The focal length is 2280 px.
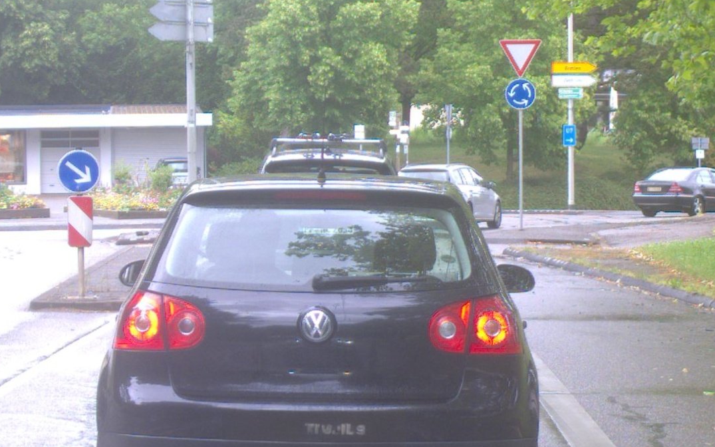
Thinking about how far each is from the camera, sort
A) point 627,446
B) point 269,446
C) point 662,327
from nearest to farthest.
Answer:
point 269,446 < point 627,446 < point 662,327

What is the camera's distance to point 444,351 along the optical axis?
796 cm

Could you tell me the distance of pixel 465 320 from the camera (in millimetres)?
8245

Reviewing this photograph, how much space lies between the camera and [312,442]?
26.8ft

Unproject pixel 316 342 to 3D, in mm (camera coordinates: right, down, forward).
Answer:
(-145, 423, 8178)

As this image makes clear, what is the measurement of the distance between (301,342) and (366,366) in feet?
0.82

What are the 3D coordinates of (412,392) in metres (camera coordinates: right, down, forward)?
(0.20, 0.60, 8.21)

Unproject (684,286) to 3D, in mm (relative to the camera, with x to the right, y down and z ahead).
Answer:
(3864, 740, 27066)

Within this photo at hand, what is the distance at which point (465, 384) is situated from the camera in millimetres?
8294

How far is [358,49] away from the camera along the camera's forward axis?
7948 cm

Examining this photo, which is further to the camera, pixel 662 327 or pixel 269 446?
pixel 662 327

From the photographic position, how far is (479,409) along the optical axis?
8.26 metres

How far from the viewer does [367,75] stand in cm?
7856

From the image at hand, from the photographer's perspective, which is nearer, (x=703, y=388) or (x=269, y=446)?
(x=269, y=446)

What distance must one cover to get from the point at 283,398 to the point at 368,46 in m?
71.1

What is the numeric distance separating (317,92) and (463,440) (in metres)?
70.8

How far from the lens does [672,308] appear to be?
24546mm

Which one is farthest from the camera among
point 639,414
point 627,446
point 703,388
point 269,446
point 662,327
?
point 662,327

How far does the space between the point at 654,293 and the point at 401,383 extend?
62.4 ft

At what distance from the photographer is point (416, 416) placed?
325 inches

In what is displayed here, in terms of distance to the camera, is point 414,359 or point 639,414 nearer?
point 414,359

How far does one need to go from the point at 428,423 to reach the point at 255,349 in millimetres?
679

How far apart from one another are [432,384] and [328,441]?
16.9 inches
